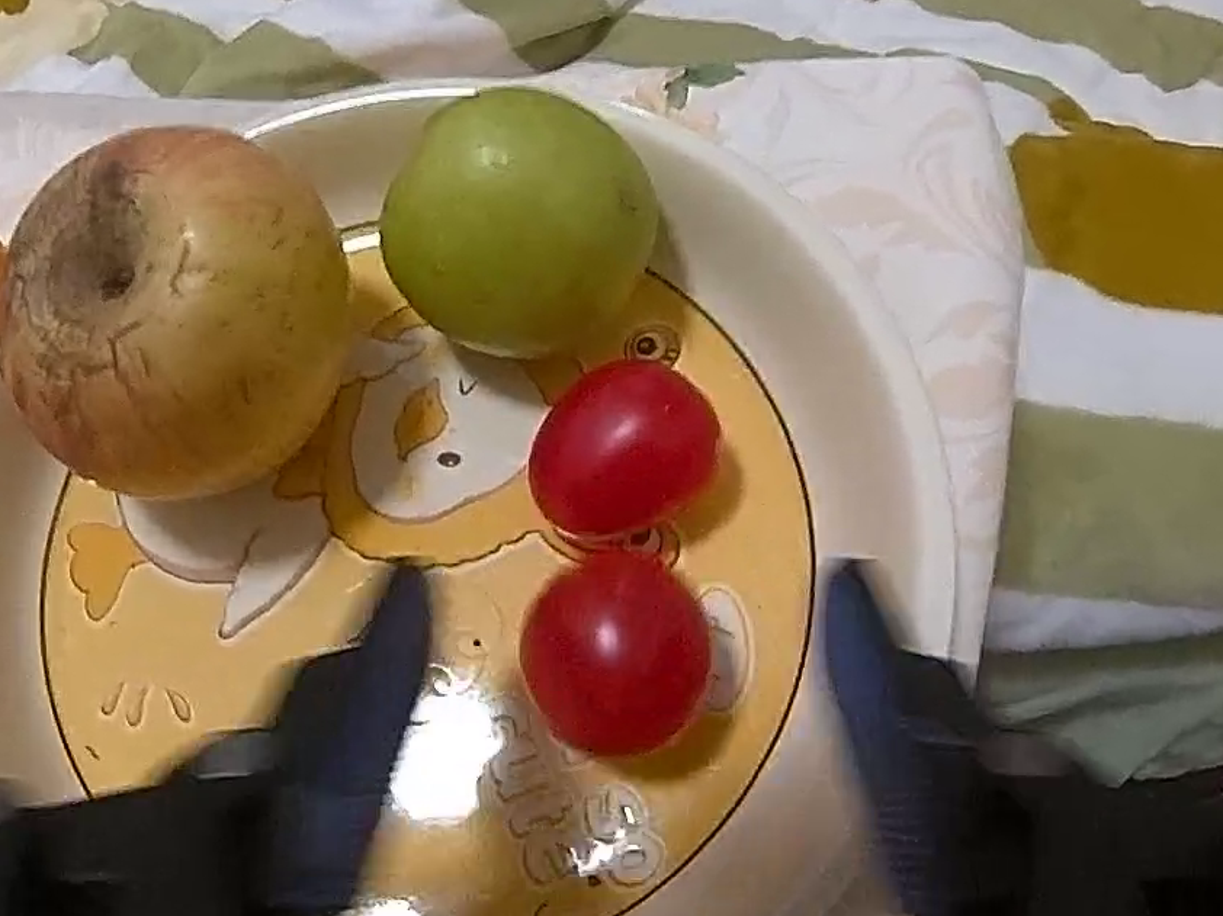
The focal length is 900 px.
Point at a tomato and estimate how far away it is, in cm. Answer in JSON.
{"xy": [615, 646], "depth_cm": 12.2}
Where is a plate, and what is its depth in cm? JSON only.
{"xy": [889, 383], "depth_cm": 14.8}
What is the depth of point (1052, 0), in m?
0.530
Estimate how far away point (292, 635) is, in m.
0.159
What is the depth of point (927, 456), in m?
0.141
